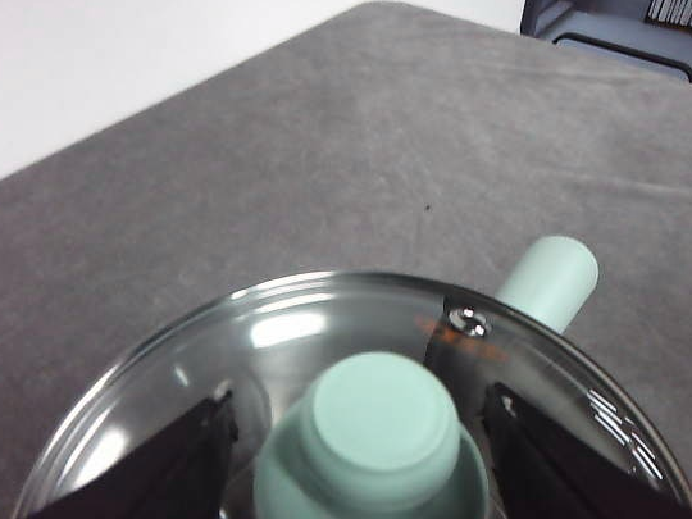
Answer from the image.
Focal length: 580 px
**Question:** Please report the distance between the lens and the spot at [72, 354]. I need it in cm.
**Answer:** Depth: 34.3 cm.

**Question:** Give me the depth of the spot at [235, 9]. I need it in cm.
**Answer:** Roughly 59.8 cm from the viewpoint.

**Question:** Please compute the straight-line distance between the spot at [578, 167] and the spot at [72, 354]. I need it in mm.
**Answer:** ~419 mm

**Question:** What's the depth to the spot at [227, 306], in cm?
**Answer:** Somewhere near 18.5 cm.

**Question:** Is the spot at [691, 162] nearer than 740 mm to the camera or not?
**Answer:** yes

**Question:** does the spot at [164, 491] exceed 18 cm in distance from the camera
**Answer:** no

